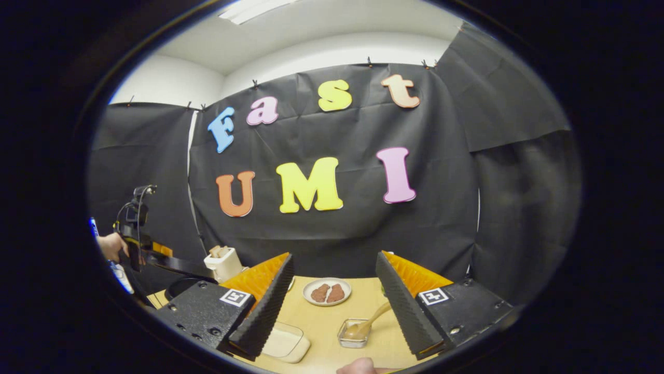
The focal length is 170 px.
Input: Depth estimate for the surface at (345,174), please.
Output: Close to 0.847 metres.
Input: Depth estimate for the surface at (425,82), please.
Output: Close to 0.739 metres.
Input: Depth estimate for the surface at (422,176), please.
Output: Close to 0.768 metres.
Input: Depth estimate for the surface at (385,87), please.
Output: Close to 0.803 metres.
Input: Depth estimate for the surface at (398,225), please.
Output: Close to 0.782 metres.
Input: Depth estimate for the surface at (268,127), please.
Output: Close to 0.890 metres.
Input: Determine whether the surface at (292,181) is positioned at a distance of less than 0.4 metres from the camera. Return a boolean.
Output: false
Input: What is the distance between the surface at (398,225) and the surface at (422,176), measured point to point?
Output: Best guess: 0.313 metres.
